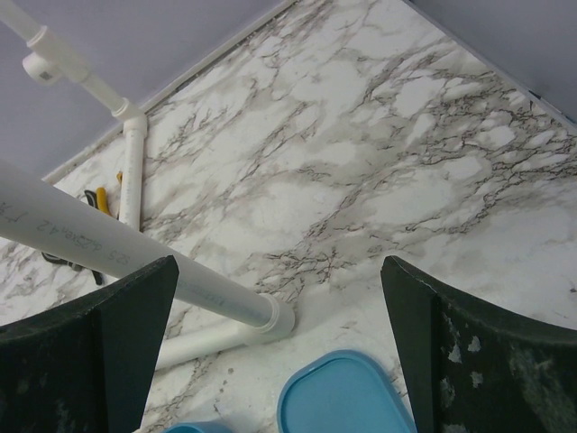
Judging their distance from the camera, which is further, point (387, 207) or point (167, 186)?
point (167, 186)

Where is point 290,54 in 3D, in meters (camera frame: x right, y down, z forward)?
(-0.001, -0.228, 0.488)

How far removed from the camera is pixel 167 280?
13.9cm

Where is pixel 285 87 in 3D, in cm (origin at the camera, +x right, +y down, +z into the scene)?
(-0.8, -17.4, 46.6)

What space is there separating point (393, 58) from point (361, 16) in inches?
3.84

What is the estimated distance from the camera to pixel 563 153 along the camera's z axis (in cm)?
29.5

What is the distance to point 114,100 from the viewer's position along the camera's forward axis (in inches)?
20.03

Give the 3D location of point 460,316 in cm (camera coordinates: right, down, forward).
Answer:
(3.9, 2.3, 8.2)

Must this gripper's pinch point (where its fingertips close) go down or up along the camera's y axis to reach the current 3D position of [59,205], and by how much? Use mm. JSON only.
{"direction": "up", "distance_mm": 25}

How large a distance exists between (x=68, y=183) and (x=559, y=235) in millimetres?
669

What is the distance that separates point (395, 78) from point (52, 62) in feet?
1.370

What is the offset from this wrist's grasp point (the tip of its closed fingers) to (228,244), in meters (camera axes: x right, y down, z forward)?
(-0.065, 0.010, 0.250)

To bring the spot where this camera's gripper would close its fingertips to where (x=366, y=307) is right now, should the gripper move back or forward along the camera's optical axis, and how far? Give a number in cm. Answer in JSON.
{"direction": "forward", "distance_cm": 16.1}

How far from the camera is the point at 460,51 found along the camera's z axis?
14.87 inches

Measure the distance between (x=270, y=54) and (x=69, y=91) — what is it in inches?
12.47

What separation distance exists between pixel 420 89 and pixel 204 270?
305mm

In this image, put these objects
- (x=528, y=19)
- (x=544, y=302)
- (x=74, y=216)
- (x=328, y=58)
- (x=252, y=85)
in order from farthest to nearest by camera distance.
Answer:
(x=252, y=85) > (x=328, y=58) > (x=528, y=19) > (x=544, y=302) > (x=74, y=216)

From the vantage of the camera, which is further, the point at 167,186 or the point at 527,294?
the point at 167,186

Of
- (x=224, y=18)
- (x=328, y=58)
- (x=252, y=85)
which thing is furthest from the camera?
(x=224, y=18)

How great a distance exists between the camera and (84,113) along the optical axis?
576mm

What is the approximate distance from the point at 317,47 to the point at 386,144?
0.640ft

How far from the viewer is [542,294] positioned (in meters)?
0.262

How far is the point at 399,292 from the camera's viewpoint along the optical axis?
124mm

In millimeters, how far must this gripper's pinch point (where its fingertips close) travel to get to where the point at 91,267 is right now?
82

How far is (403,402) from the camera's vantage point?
10.58 inches

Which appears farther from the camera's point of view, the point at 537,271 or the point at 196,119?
the point at 196,119

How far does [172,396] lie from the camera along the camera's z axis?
352 millimetres
